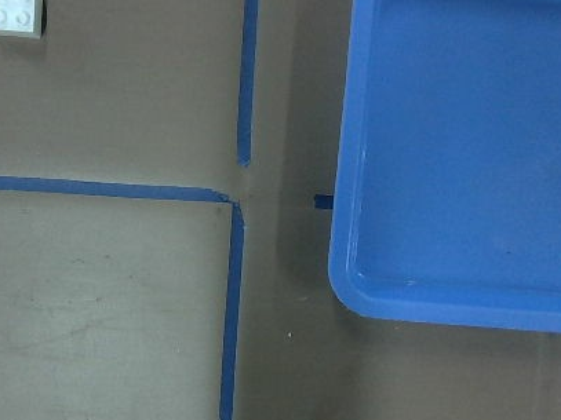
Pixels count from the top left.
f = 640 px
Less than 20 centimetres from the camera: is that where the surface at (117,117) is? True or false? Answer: False
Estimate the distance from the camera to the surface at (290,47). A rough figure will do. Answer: Around 47 centimetres.
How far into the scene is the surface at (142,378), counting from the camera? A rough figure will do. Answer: 48 centimetres or so.
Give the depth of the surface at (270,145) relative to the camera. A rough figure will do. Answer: Somewhere near 47 centimetres.
